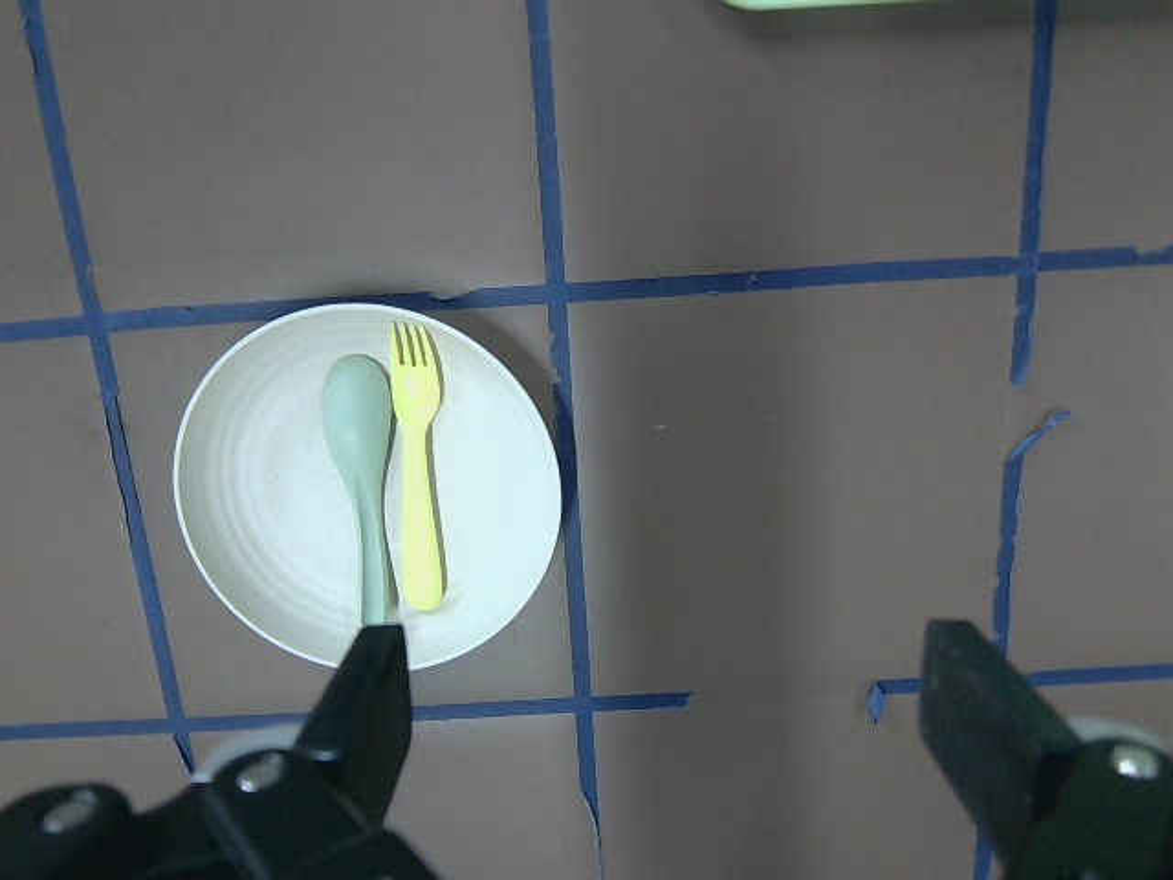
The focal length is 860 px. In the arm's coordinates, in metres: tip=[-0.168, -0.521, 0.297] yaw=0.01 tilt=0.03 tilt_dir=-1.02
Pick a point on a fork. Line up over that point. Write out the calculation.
Fork: pixel (416, 393)
Going straight down, the gripper lands at: (626, 378)
Error right in the picture ≈ -0.107 m
Error up in the picture ≈ -0.004 m
Picture right, in the arm's axes = (cos(yaw), sin(yaw)) = (cos(0.01), sin(0.01)) = (1.000, 0.010)
Picture up, in the arm's axes = (-sin(yaw), cos(yaw)) = (-0.010, 1.000)
Move = error right × picture right + error up × picture up = -0.107 × (1.000, 0.010) + (-0.004) × (-0.010, 1.000) = (-0.107, -0.005) m
Goal = tip + move = (-0.168, -0.521) + (-0.107, -0.005) = (-0.275, -0.526) m
Length of the move = √((-0.107)² + (-0.005)²) = 0.107 m
Lined up before the move (within 0.02 m)? 0.107 ≥ 0.02, so no
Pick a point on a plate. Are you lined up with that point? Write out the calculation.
Plate: pixel (263, 503)
Going straight down, the gripper lands at: (626, 378)
Error right in the picture ≈ -0.199 m
Error up in the picture ≈ -0.065 m
Picture right, in the arm's axes = (cos(yaw), sin(yaw)) = (cos(0.01), sin(0.01)) = (1.000, 0.010)
Picture up, in the arm's axes = (-sin(yaw), cos(yaw)) = (-0.010, 1.000)
Move = error right × picture right + error up × picture up = -0.199 × (1.000, 0.010) + (-0.065) × (-0.010, 1.000) = (-0.198, -0.067) m
Goal = tip + move = (-0.168, -0.521) + (-0.198, -0.067) = (-0.366, -0.588) m
Length of the move = √((-0.198)² + (-0.067)²) = 0.209 m
Lined up (within 0.02 m)? 0.209 ≥ 0.02, so no
